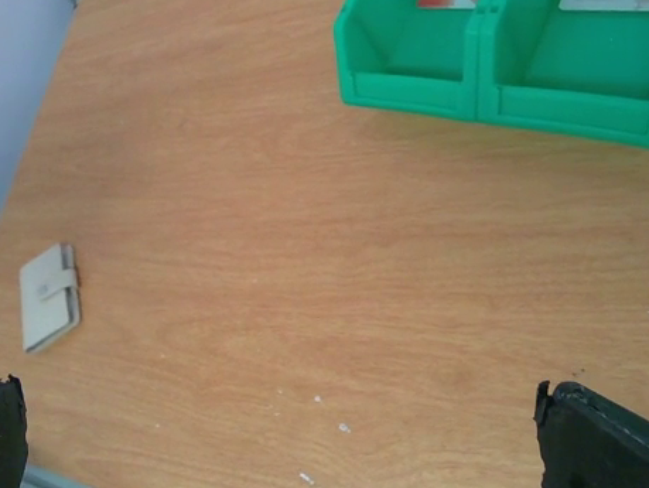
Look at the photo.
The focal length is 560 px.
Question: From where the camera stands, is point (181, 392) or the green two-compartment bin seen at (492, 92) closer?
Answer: The green two-compartment bin seen at (492, 92).

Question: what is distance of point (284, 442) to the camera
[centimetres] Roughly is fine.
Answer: 42 centimetres.

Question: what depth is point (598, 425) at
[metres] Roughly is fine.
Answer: 0.08 metres.

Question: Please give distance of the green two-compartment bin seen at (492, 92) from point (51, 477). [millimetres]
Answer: 517 millimetres.

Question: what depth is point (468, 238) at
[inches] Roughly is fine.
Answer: 16 inches.

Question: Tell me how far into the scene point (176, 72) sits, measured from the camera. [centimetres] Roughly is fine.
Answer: 64 centimetres.

